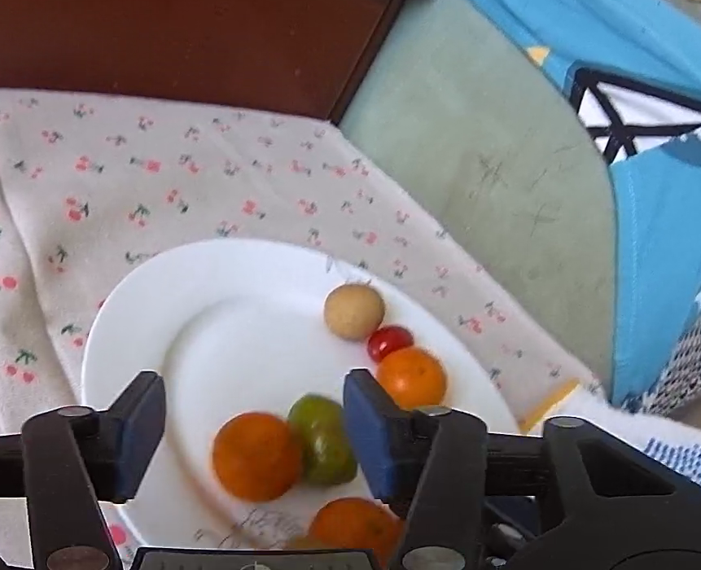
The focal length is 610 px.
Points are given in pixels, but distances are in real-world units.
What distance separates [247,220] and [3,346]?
17.0cm

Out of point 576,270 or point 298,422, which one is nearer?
point 298,422

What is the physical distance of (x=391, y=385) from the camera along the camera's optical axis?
0.869 feet

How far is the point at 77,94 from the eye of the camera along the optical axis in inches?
13.17

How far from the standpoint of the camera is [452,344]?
32.2cm

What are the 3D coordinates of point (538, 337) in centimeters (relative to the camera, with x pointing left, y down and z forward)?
(-12.4, 3.5, 38.5)

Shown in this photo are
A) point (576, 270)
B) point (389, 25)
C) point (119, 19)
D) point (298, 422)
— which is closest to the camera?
point (298, 422)

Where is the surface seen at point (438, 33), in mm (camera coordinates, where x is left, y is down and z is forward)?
(-74, -195, 448)

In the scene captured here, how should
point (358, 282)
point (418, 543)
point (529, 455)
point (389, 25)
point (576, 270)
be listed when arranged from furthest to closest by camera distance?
point (389, 25) > point (576, 270) > point (358, 282) > point (529, 455) > point (418, 543)

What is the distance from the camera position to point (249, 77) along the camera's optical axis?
1.409 ft

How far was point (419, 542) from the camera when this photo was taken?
0.226 feet

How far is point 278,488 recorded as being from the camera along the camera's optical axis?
0.195 m

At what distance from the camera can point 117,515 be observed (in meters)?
0.178

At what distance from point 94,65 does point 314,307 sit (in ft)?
0.714

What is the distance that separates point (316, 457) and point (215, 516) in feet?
0.139

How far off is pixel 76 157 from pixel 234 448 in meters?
0.192

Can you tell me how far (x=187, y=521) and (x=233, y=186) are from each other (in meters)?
0.222

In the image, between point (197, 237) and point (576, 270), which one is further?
point (576, 270)

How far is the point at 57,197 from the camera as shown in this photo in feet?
0.857

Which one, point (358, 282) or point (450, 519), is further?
point (358, 282)

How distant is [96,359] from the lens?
202 millimetres

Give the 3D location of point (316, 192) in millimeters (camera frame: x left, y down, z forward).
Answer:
(22, -61, 399)

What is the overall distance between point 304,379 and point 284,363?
0.011m
